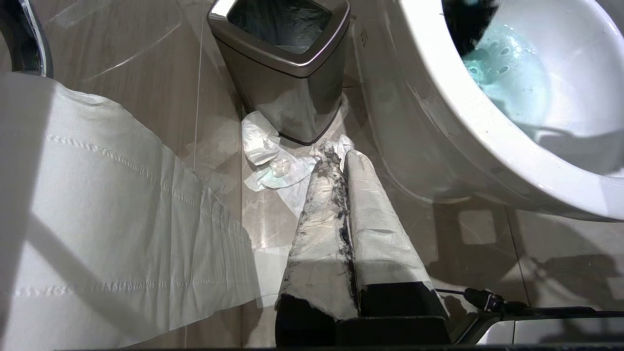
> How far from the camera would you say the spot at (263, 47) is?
Maybe 20.7 inches.
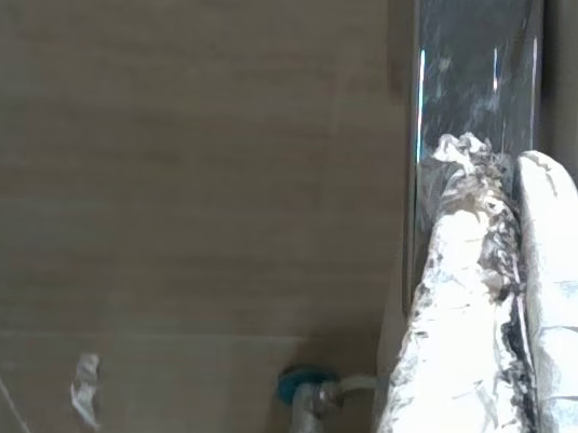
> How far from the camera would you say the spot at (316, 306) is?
Maybe 21.3 inches.
